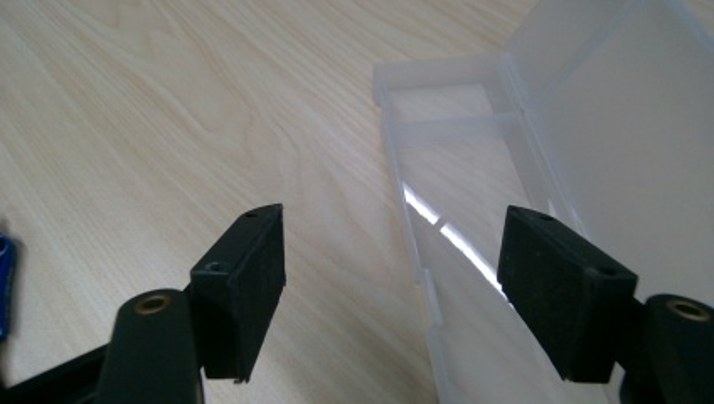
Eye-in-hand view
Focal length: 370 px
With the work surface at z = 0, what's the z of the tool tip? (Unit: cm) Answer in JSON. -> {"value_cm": 6.2}
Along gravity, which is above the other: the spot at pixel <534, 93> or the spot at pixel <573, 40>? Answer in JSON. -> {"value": "spot at pixel <573, 40>"}
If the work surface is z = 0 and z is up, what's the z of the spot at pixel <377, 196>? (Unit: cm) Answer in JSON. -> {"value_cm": 0.0}
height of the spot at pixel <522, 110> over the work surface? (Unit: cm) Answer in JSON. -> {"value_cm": 1.6}
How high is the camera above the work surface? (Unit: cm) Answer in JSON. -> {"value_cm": 16.5}
